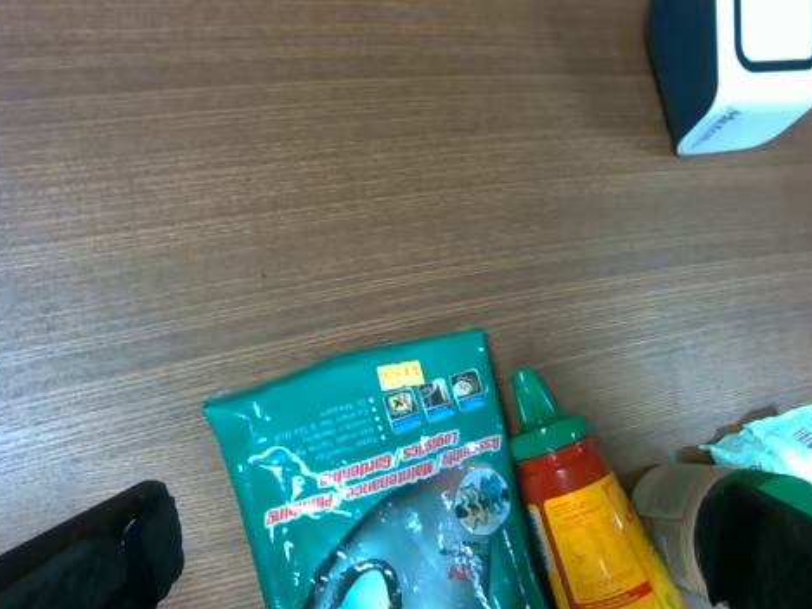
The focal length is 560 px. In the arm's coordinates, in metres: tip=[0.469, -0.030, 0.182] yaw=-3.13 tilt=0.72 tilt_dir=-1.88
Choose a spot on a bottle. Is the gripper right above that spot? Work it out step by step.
Bottle: pixel (606, 570)
Spot straight below the gripper: (344, 463)
Error right in the image ≈ 0.117 m
Error up in the image ≈ -0.046 m
Image right, in the arm's axes = (cos(yaw), sin(yaw)) = (cos(-3.13), sin(-3.13)) = (-1.000, -0.012)
Image up, in the arm's axes = (-sin(yaw), cos(yaw)) = (0.012, -1.000)
Move = error right × image right + error up × image up = 0.117 × (-1.000, -0.012) + (-0.046) × (0.012, -1.000) = (-0.118, 0.045) m
Goal = tip + move = (0.469, -0.030) + (-0.118, 0.045) = (0.351, 0.015) m
Length of the move = √((-0.118)² + 0.045²) = 0.126 m
Lined up (within 0.02 m)? 0.126 ≥ 0.02, so no
